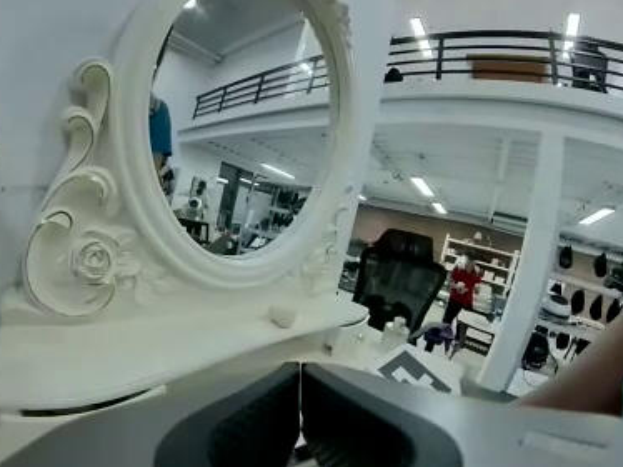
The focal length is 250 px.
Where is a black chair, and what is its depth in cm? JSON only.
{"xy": [403, 277], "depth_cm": 137.0}
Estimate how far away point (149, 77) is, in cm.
25.7
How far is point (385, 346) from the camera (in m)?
0.625
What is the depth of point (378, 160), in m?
4.215
